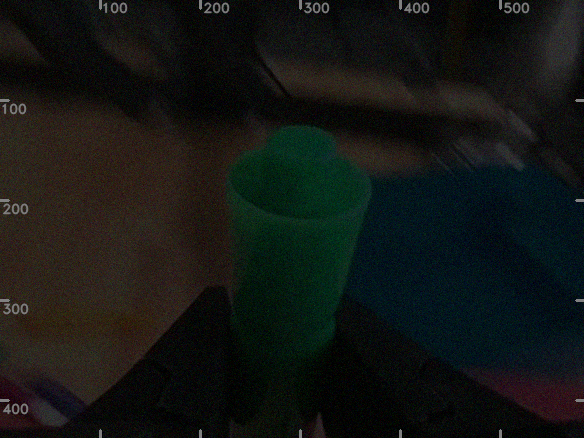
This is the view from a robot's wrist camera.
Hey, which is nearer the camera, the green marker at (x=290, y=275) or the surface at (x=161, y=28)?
green marker at (x=290, y=275)
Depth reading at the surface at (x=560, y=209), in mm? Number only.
525
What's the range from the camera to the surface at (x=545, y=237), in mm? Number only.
539
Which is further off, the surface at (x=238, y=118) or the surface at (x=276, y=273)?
surface at (x=238, y=118)
